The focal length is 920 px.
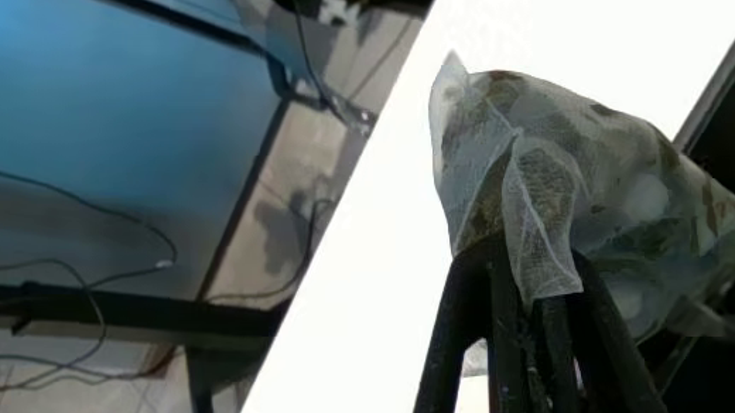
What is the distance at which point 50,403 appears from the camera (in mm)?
2398

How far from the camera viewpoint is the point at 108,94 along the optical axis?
1.81 m

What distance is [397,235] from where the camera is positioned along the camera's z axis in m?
0.51

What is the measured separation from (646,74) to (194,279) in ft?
5.83

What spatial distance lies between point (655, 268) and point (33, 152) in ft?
5.81

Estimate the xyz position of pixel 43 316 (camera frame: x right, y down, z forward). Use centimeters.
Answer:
(-47.3, 16.5, 140.5)

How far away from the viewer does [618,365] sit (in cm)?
10.2

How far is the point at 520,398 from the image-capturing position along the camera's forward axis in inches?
3.89

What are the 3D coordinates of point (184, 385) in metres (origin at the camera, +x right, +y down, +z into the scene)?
(-0.395, 0.397, 2.054)

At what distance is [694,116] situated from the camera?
0.30 metres

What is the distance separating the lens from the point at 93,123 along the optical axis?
5.970 feet

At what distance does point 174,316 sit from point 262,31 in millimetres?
513

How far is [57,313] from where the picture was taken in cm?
141.3

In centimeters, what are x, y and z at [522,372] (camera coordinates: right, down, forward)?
(1.8, 1.9, 10.3)

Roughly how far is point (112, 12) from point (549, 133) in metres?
1.72

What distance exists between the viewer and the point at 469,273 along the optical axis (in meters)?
0.12
